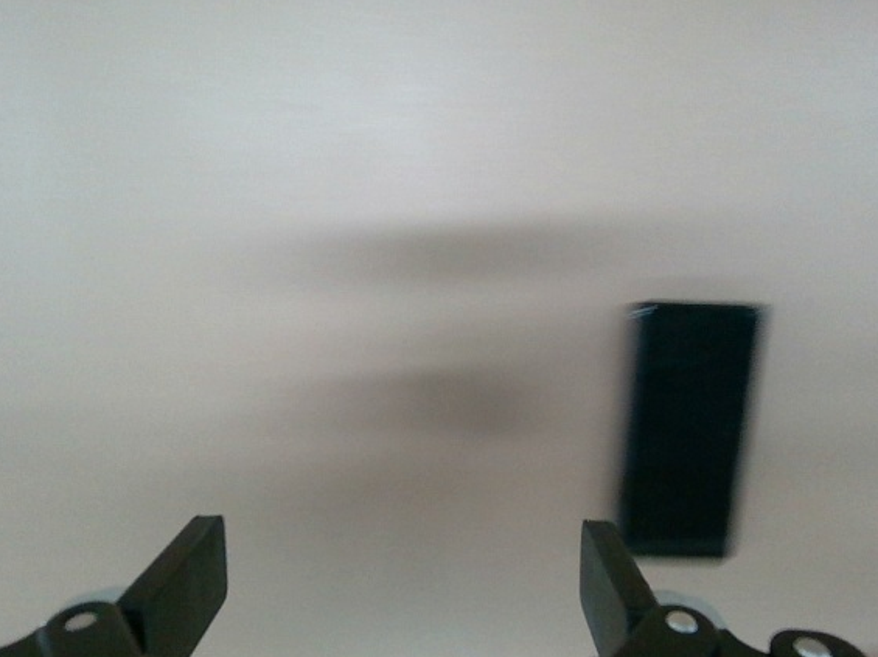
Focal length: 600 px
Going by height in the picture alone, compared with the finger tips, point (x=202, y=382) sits higher.
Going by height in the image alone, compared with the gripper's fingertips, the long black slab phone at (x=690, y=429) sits higher.
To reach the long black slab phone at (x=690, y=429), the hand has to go right.
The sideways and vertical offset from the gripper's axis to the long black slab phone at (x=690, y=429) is 15.2 cm right and 2.5 cm down.
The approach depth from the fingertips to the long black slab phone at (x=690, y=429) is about 17.8 cm.
